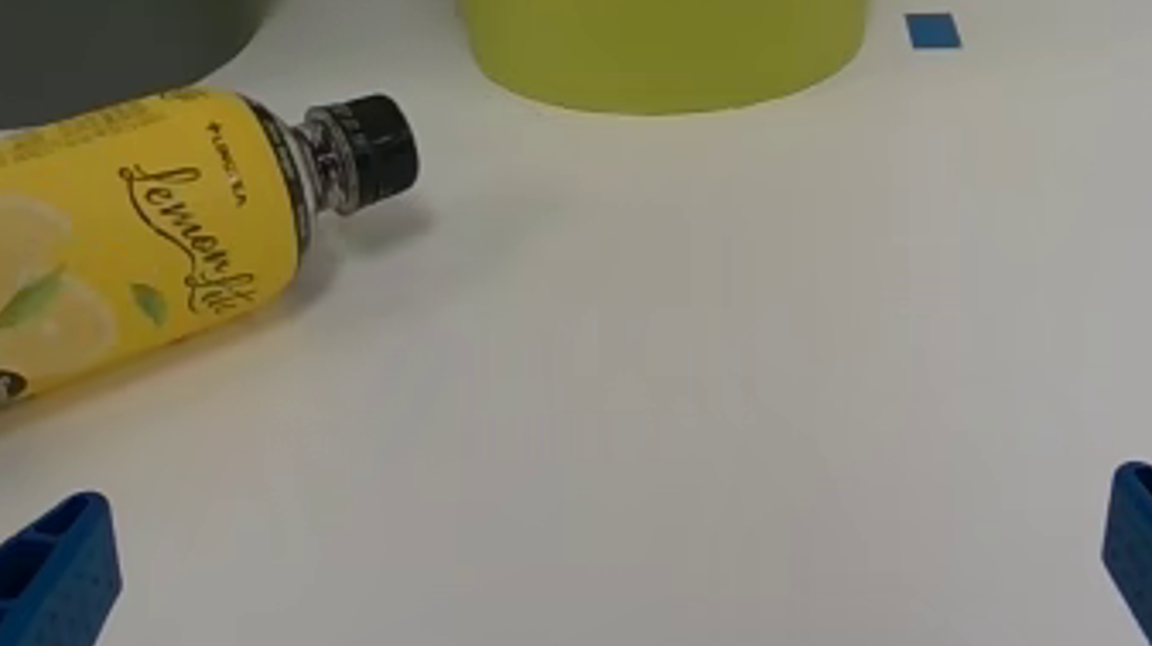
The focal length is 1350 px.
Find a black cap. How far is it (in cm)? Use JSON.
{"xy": [381, 145], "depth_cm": 38.0}
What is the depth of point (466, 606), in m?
0.270
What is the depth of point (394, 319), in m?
0.367
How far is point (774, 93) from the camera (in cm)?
48.5
